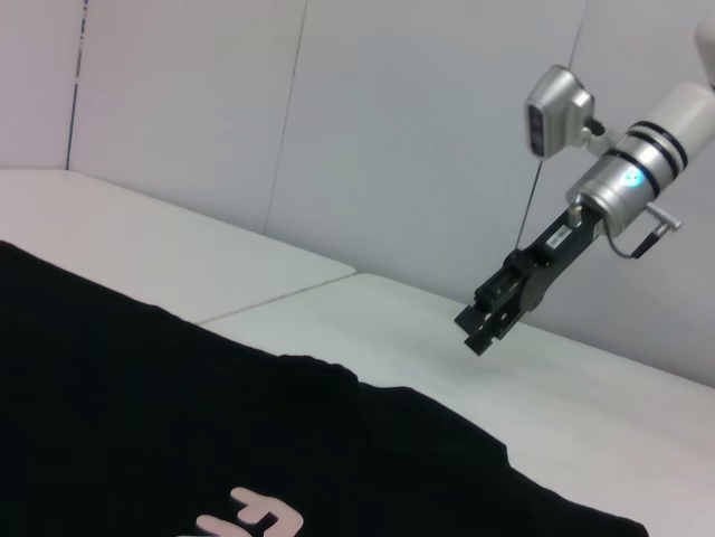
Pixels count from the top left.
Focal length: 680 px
> If I'm looking through this camera, how far away is the point at column 284, row 186 in cm?
Maybe 96.7 cm.
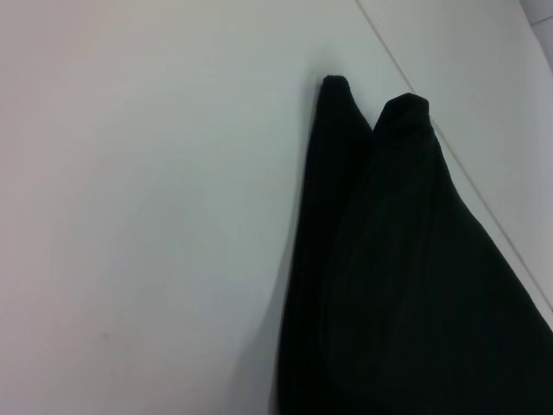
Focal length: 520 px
> If I'm looking through this camera, how far away is the point at column 367, row 54 in cm?
Maybe 32.6 cm.
